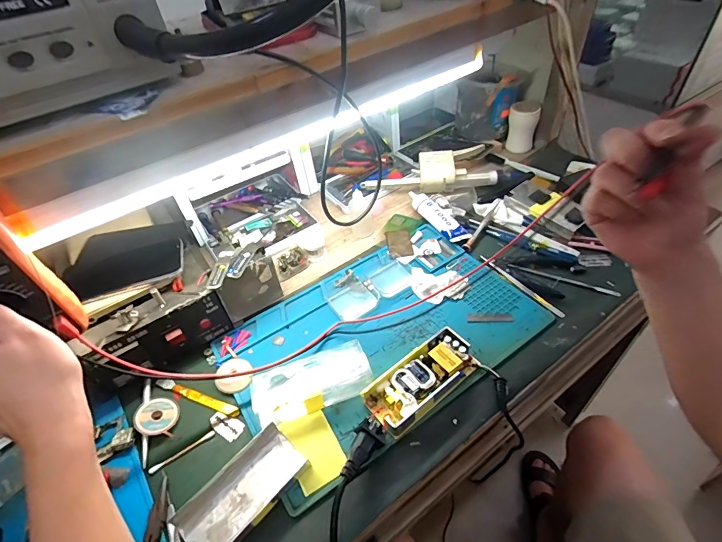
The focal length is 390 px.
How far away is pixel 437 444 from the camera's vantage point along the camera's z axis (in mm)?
405

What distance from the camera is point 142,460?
16.47 inches

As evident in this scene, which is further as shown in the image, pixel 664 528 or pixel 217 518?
pixel 664 528

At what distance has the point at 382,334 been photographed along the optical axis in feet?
1.642

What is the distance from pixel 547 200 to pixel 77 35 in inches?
23.81

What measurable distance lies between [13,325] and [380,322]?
36.0 centimetres

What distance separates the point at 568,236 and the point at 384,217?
29.0 cm

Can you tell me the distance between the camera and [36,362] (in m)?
0.281

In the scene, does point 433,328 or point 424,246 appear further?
point 424,246

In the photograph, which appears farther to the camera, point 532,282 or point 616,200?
point 532,282

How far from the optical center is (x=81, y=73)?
1.013 feet

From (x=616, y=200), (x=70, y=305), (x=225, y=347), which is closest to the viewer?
(x=616, y=200)

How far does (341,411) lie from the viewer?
43.7cm

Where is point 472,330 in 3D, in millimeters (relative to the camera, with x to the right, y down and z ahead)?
(140, 75, 491)

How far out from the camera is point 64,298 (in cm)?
35.1

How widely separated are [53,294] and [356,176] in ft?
1.742

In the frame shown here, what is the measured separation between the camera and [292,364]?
1.486 ft

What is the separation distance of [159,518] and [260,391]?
0.476 ft

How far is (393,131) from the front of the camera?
0.775 meters

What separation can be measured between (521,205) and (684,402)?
343mm

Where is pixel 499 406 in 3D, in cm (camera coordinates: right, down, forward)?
(15.0, 14.7, 42.2)

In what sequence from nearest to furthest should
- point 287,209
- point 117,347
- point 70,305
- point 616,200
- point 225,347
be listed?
1. point 616,200
2. point 70,305
3. point 117,347
4. point 225,347
5. point 287,209

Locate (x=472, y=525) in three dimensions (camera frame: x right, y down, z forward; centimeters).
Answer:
(27.3, 62.4, 95.6)
